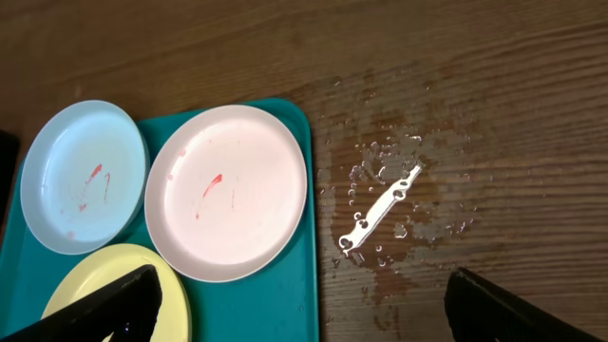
In this picture, how far from the camera is the blue plate at pixel 85,176?
Answer:
I'd say 39 centimeters.
In a straight line, how far is the white plate at pixel 226,190 from the fingertips?
Answer:
It measures 26 centimeters.
Tell the distance of the fingers tips to the yellow-green plate at pixel 95,279.
Answer:
36 centimeters in a straight line.
Relative to my gripper, is the blue plate at pixel 85,176 on the left or the right?
Answer:
Left, no doubt.
